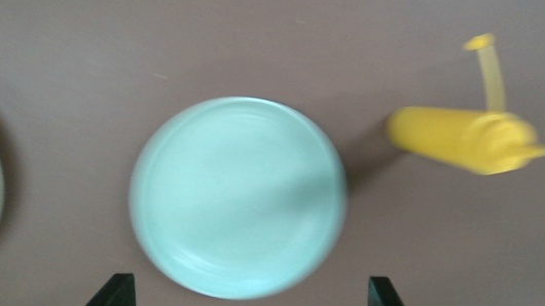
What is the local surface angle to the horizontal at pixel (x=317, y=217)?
30 deg.
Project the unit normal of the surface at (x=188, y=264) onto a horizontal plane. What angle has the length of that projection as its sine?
28 deg.
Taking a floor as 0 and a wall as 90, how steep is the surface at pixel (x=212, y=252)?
7 deg.
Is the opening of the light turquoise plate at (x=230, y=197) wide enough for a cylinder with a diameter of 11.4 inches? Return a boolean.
False
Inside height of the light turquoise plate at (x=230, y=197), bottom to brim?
0.7 inches.
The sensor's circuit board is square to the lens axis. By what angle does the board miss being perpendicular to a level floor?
78 deg.
